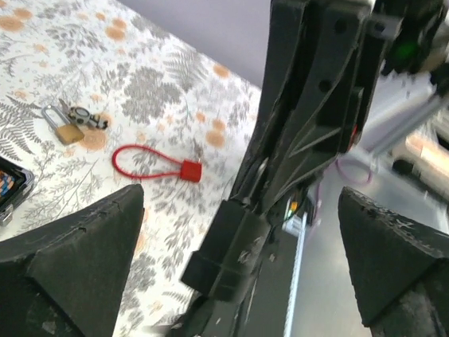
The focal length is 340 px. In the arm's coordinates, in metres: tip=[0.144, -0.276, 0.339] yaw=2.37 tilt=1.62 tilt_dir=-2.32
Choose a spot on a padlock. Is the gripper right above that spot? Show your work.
Padlock: pixel (68, 133)
Where the gripper would land: (202, 233)
Error right in the image ≈ -0.120 m
Error up in the image ≈ 0.271 m
Image right, in the arm's axes = (cos(yaw), sin(yaw)) = (cos(2.37), sin(2.37)) = (-0.717, 0.697)
Image up, in the arm's axes = (-sin(yaw), cos(yaw)) = (-0.697, -0.717)
Move = error right × image right + error up × image up = -0.120 × (-0.717, 0.697) + 0.271 × (-0.697, -0.717) = (-0.103, -0.278) m
Target = tip + move = (0.144, -0.276) + (-0.103, -0.278) = (0.041, -0.554) m
Length of the move = √((-0.103)² + (-0.278)²) = 0.296 m
Lined up (within 0.02 m)? 0.296 ≥ 0.02, so no
